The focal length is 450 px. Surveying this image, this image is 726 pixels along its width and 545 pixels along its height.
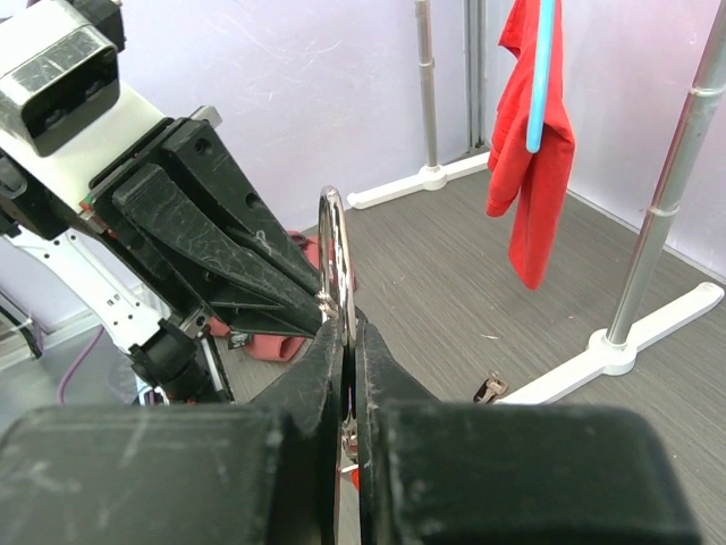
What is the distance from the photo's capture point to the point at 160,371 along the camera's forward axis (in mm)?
587

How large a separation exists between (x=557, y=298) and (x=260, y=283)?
1.949ft

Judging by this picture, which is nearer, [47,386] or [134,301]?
[134,301]

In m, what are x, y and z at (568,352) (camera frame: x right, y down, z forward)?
(0.293, 0.104, 0.612)

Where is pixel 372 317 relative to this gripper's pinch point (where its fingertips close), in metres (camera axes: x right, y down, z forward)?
(0.028, 0.047, 0.575)

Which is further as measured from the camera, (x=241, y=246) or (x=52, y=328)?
(x=52, y=328)

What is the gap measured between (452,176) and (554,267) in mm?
312

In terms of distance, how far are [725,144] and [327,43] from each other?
62.5 cm

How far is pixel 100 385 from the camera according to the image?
2.416 ft

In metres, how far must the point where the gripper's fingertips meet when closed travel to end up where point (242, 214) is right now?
0.087

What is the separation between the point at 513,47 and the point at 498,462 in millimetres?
696

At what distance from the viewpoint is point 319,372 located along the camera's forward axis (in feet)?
0.322

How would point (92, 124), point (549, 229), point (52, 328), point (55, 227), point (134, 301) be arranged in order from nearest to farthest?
point (92, 124)
point (55, 227)
point (549, 229)
point (134, 301)
point (52, 328)

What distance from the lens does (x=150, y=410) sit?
3.5 centimetres

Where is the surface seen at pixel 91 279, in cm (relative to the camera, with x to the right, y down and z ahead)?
(-31.8, 0.3, 53.0)

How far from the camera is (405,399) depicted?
83 millimetres

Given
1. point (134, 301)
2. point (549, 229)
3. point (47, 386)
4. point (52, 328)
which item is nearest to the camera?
point (549, 229)

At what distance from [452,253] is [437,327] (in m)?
0.164

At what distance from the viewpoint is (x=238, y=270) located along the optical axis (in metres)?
0.199

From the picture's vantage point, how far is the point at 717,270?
2.157 ft

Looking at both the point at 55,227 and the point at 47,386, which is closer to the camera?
the point at 55,227

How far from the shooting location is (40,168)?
17.9 cm

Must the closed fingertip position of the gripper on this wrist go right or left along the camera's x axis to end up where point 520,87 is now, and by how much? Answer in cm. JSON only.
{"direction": "right", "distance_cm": 15.9}

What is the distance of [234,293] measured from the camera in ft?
0.740

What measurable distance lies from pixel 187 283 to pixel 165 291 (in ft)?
0.071

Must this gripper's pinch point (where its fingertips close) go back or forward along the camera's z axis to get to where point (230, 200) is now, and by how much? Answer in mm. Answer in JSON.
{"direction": "forward", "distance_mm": 52}

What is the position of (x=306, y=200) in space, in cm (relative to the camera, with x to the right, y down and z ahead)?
(-10.7, -16.5, 95.3)
